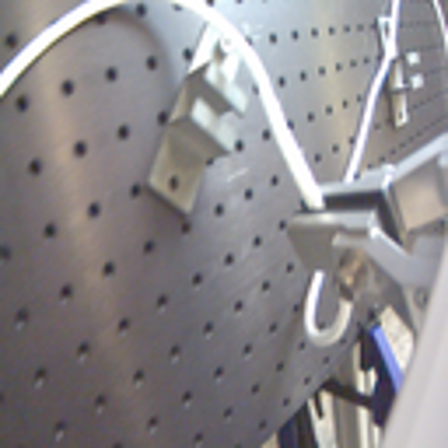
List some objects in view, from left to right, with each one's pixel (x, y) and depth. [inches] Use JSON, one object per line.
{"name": "metal bracket", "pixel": [197, 134], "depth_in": 7.6}
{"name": "metal bracket", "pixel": [397, 85], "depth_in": 13.7}

